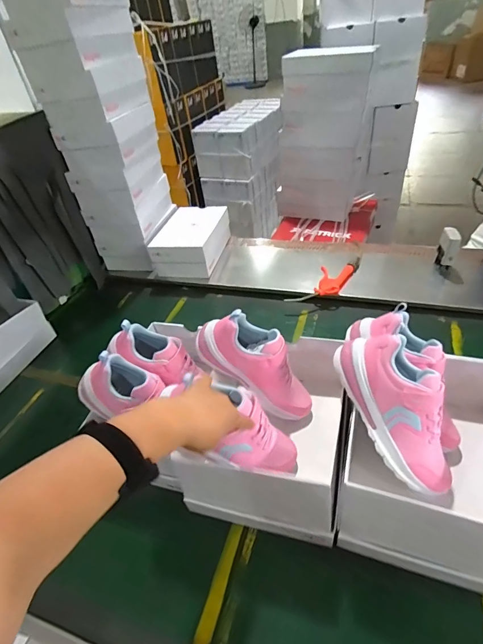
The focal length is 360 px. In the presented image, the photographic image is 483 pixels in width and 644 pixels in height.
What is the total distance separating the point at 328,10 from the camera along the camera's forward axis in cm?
152.2

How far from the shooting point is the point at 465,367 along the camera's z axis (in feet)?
2.316

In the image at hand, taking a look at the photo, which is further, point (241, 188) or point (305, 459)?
point (241, 188)

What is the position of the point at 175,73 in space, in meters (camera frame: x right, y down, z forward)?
(-0.369, -1.397, 2.045)

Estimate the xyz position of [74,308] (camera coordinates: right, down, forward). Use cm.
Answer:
(-51.2, -4.1, 111.3)

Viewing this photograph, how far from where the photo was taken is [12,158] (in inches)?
32.33

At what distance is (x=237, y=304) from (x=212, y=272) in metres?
0.140

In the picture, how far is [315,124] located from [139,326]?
1145 mm

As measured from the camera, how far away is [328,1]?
1.508 metres

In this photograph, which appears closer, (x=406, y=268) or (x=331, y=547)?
(x=331, y=547)

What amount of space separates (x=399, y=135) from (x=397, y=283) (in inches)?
45.89

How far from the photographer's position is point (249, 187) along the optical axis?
88.40 inches

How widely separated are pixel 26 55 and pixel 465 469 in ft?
3.988

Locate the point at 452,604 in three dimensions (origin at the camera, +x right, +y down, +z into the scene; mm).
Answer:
(273, 367, 472)

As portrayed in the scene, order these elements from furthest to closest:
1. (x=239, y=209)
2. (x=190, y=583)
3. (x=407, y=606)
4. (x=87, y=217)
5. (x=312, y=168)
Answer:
(x=239, y=209) → (x=312, y=168) → (x=87, y=217) → (x=190, y=583) → (x=407, y=606)

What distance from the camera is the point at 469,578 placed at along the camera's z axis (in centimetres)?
46.9

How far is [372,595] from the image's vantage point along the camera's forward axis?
1.609ft

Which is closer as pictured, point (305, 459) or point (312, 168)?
point (305, 459)

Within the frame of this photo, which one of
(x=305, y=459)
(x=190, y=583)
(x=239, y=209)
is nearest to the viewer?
(x=190, y=583)

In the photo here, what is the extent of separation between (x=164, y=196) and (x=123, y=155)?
25.7 centimetres

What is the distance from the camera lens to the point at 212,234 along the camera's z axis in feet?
3.576

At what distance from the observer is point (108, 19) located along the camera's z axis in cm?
85.8

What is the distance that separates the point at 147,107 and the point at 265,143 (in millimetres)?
1329
